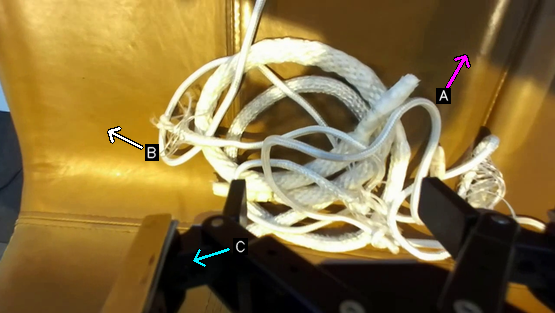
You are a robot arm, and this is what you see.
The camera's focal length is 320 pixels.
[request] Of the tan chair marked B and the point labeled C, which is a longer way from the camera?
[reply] tan chair marked B
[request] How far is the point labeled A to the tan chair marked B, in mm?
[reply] 313
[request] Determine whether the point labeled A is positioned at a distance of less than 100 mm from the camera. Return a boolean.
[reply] false
